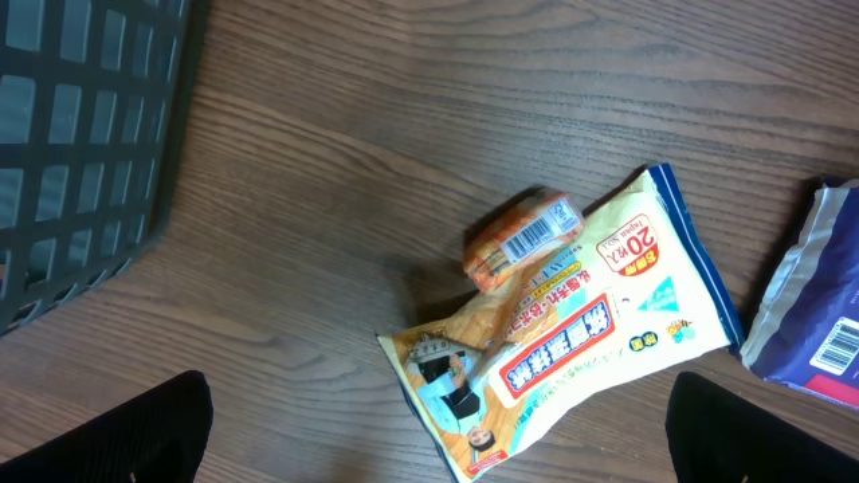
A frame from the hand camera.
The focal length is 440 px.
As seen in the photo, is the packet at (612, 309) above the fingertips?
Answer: Yes.
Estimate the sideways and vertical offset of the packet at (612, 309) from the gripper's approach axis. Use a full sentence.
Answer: The sideways and vertical offset from the gripper's axis to the packet at (612, 309) is 11.8 centimetres right and 9.1 centimetres down.
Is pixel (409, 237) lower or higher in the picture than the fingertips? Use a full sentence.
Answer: In the picture, pixel (409, 237) appears higher than the fingertips.
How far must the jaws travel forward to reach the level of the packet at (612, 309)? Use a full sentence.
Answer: Counting only the direction the gripper points, the packet at (612, 309) is ahead of the jaw tips by 16.4 centimetres.
